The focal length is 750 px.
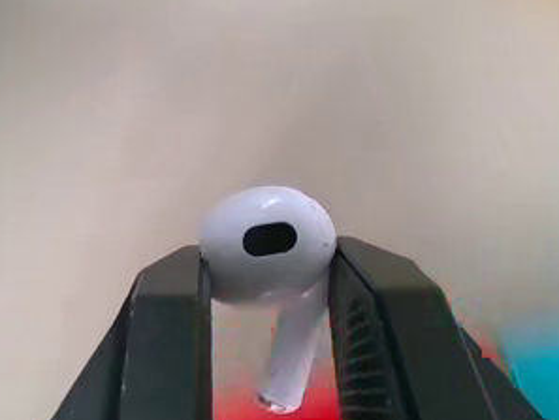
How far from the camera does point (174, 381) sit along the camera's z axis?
0.217 ft

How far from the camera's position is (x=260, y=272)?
0.097 metres

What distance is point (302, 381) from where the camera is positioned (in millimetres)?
114

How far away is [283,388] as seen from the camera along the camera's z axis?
0.378ft

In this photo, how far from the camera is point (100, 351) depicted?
0.234ft

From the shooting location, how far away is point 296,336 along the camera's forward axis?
0.107 meters

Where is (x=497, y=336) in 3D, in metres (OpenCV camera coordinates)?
(0.067, 0.039, 0.235)

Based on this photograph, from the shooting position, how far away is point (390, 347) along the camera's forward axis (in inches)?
2.81

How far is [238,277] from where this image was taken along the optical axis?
0.318ft

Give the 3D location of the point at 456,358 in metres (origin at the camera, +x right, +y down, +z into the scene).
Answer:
(0.016, 0.014, 0.070)

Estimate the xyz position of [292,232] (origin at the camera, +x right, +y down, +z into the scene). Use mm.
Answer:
(1, 3, 95)

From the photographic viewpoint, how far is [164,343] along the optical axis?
70mm
